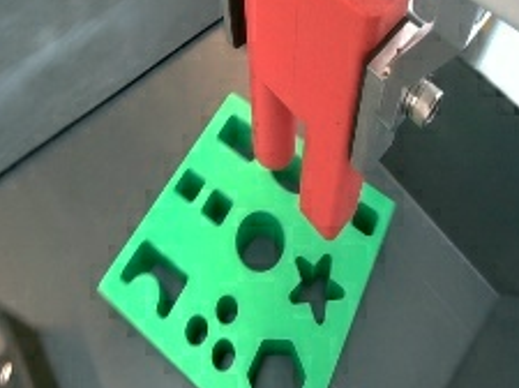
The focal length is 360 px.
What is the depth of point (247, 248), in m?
0.429
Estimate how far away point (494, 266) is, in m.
0.411
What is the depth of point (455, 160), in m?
0.411
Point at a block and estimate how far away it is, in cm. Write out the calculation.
Pixel: (224, 273)
Edges: (153, 206), (344, 336)
Size in pixels = √((344 - 153)² + (336 - 206)²) = 231 px
Physical size ≈ 22.6 cm
Depth = focal length · physical size / size in pixels = 360 · 22.6 / 231 = 35.2 cm
